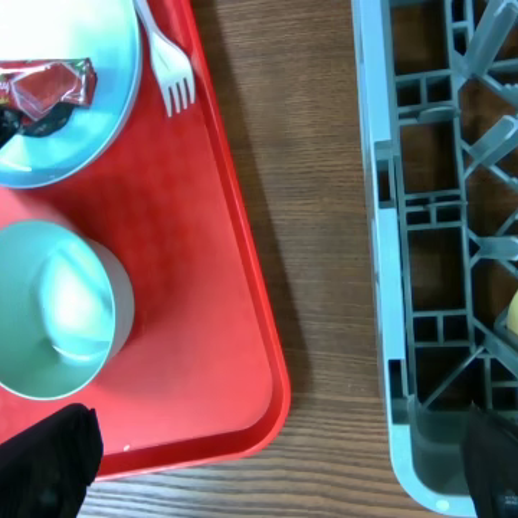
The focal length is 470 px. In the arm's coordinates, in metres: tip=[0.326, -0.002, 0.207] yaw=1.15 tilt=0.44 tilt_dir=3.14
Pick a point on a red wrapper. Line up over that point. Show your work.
Red wrapper: at (28, 85)
Where the gripper would land: (344, 302)
Error right in the picture ≈ -0.214 m
Error up in the picture ≈ 0.144 m
Picture right, in the arm's axes = (cos(yaw), sin(yaw)) = (cos(1.15), sin(1.15)) = (0.408, 0.913)
Picture up, in the arm's axes = (-sin(yaw), cos(yaw)) = (-0.913, 0.408)
Move = error right × picture right + error up × picture up = -0.214 × (0.408, 0.913) + 0.144 × (-0.913, 0.408) = (-0.219, -0.137) m
Goal = tip + move = (0.326, -0.002) + (-0.219, -0.137) = (0.107, -0.139) m
Length of the move = √((-0.219)² + (-0.137)²) = 0.258 m
Lined up to begin with (within 0.02 m)? 0.258 ≥ 0.02, so no
